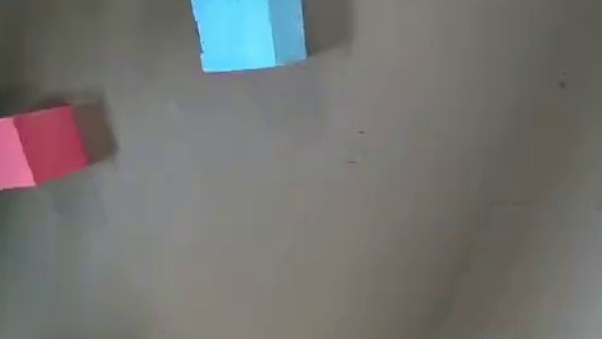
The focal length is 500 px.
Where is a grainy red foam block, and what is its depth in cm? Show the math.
Location: (19, 150)
Edges: (18, 114), (31, 185)
Span in the image = √((31 - 18)² + (185 - 114)²) = 72 px
Physical span ≈ 6.1 cm
Distance = focal length · physical span / span in the image = 500 · 6.1 / 72 = 42.4 cm
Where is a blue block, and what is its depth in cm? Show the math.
Location: (248, 16)
Edges: (198, 28), (301, 17)
Span in the image = √((301 - 198)² + (28 - 17)²) = 104 px
Physical span ≈ 7.7 cm
Distance = focal length · physical span / span in the image = 500 · 7.7 / 104 = 37.0 cm
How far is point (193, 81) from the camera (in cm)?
43.1
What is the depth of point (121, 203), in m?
0.49
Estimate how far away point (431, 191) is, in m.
0.41
